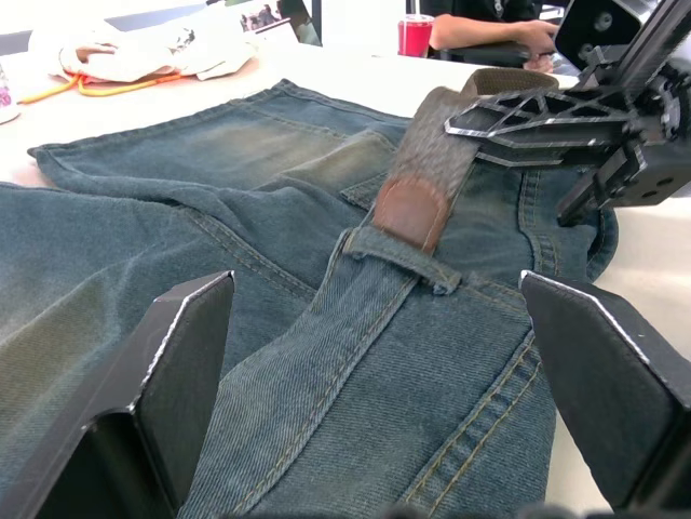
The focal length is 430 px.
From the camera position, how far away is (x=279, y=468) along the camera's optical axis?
0.135 meters

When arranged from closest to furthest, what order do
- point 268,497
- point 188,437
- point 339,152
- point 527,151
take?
point 188,437
point 268,497
point 527,151
point 339,152

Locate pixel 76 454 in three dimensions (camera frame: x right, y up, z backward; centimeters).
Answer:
(-3.2, -2.4, -5.0)

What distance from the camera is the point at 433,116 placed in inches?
7.89

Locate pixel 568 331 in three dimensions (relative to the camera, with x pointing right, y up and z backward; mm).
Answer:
(44, -14, -82)

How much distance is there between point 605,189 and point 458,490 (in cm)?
15.0

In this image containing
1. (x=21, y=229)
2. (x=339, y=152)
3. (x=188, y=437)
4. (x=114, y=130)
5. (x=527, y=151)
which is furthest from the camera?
(x=114, y=130)

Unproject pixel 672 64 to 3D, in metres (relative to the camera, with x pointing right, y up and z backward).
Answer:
(0.136, 0.080, -0.174)

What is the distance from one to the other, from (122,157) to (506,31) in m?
1.072

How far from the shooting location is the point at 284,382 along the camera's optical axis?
158mm

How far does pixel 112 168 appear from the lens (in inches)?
12.29

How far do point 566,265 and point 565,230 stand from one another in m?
0.037

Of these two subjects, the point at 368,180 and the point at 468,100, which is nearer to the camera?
the point at 468,100

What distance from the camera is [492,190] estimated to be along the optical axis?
275 mm

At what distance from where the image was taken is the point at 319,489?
12.8cm

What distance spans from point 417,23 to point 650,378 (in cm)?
104.4

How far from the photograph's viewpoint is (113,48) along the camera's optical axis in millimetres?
521

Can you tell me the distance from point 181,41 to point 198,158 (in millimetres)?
276

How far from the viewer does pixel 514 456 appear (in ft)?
0.441

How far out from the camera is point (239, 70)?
57.4 centimetres

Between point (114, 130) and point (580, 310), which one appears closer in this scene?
point (580, 310)

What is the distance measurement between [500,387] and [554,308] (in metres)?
0.073

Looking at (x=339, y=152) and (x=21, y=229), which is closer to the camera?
(x=21, y=229)
